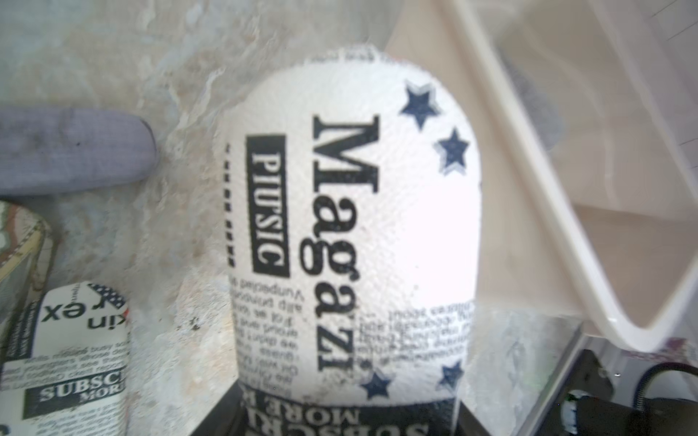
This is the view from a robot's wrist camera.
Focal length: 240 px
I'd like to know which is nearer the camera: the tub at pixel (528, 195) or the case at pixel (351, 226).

The case.

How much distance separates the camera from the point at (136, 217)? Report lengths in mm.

215 mm.

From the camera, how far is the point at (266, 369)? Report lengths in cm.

6.4 cm.

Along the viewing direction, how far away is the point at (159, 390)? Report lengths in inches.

7.7 in.

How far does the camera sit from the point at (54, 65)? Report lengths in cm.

22.0 cm.

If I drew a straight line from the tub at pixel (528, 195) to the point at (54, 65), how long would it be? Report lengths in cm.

40.7 cm.

